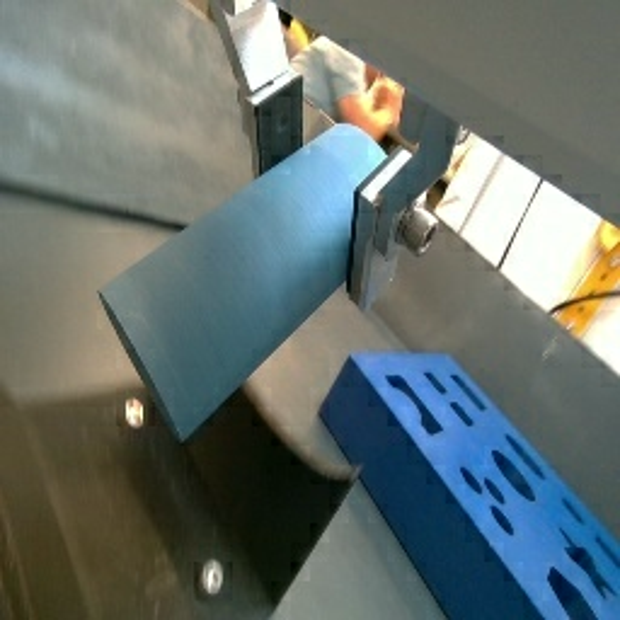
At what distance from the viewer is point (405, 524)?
0.874 ft

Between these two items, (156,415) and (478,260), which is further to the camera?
(478,260)

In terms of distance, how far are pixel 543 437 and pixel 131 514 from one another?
0.49 meters

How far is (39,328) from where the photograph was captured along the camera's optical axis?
0.706 feet

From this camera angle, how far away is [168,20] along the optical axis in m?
0.41

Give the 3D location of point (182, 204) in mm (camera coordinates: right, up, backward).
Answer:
(-129, 85, -404)

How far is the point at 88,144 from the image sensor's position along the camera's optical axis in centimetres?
32.7

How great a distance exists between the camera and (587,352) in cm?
46.7

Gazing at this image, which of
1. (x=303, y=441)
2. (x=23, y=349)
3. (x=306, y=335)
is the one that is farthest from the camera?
(x=306, y=335)

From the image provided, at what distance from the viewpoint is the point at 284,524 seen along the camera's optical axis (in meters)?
0.17

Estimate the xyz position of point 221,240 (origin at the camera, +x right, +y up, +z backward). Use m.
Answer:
(-0.022, 0.014, -0.104)

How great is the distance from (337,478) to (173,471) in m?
0.09

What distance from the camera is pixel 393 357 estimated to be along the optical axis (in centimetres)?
35.6

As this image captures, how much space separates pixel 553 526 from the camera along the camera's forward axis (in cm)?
30.3

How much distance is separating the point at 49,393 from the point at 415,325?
1.572ft

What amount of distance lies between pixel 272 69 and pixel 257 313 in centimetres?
6.6

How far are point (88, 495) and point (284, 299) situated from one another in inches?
4.69

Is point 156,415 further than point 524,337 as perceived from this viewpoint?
No

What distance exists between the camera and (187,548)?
6.75 inches

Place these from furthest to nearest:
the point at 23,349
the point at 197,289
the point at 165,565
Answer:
the point at 23,349
the point at 165,565
the point at 197,289

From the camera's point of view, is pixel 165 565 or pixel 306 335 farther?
pixel 306 335

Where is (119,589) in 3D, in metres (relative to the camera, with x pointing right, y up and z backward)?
(-0.071, -0.082, -0.145)

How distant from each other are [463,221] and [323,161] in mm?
541
